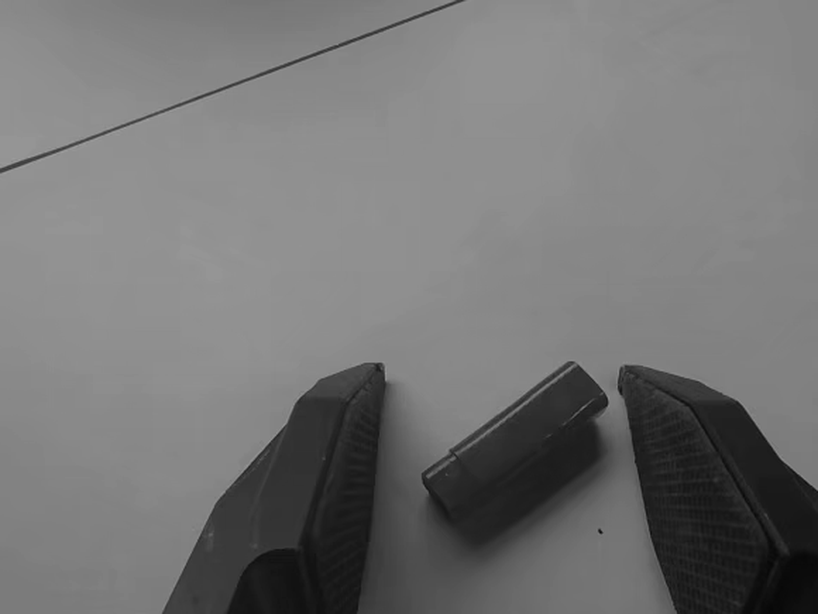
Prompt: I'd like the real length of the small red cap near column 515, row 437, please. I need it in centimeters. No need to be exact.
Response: 3

